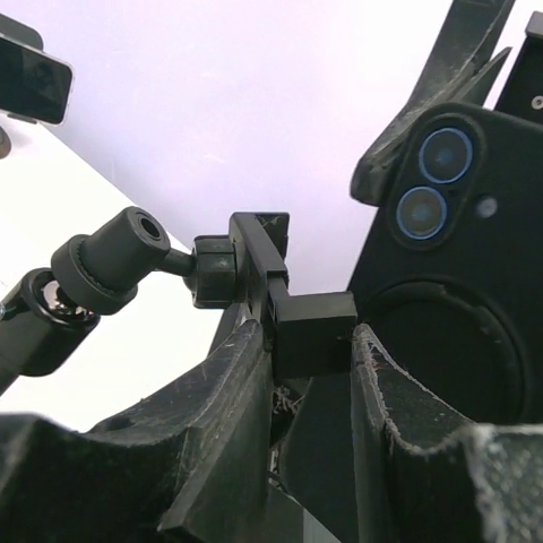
- does the stand located at (84,282) fall within 10 cm of gripper tips
1: No
2: Yes
- 2
- lateral delta fingertips to the small black block located at (316,334)
Use centimeters.
- right by 0.2 cm
- Camera distance of the small black block located at (316,334)?
1: 19.1 cm
2: 13.3 cm
- 2
